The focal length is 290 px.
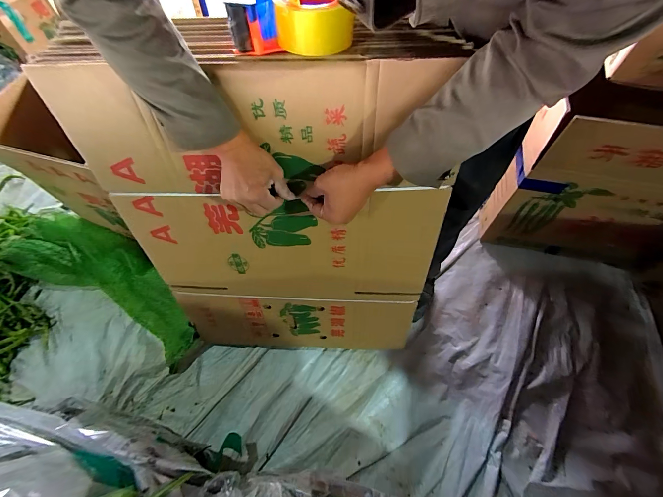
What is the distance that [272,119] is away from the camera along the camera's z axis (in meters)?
0.441

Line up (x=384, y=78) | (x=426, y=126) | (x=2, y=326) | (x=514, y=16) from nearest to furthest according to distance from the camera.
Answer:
(x=514, y=16) → (x=426, y=126) → (x=384, y=78) → (x=2, y=326)

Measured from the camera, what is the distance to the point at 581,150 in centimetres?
78.7

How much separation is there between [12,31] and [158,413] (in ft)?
6.811

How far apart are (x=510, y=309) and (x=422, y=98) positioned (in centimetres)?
86.0

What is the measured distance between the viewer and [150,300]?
100.0 cm

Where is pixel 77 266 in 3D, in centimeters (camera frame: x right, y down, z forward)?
(-90.8, 6.5, 105.2)

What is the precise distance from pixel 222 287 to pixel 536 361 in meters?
0.963

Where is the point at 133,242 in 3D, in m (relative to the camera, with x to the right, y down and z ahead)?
(-0.746, -0.021, 1.108)

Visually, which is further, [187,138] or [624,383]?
[624,383]

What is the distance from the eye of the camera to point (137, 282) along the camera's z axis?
1020 millimetres

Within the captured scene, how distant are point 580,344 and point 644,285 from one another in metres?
0.342

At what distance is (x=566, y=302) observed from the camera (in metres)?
1.007

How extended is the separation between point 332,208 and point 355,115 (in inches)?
5.50

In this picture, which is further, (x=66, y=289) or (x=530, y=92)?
(x=66, y=289)

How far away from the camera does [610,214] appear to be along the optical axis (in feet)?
2.855

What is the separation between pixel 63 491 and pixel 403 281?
58.7 cm

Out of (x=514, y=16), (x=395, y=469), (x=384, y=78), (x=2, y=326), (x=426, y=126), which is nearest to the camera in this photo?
(x=514, y=16)

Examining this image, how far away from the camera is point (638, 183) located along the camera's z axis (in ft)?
2.519

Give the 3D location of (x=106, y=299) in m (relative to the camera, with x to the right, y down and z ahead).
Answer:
(-0.820, 0.185, 1.076)

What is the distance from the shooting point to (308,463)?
31.73 inches

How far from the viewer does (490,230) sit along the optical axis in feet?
3.556

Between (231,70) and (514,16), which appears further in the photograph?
(231,70)
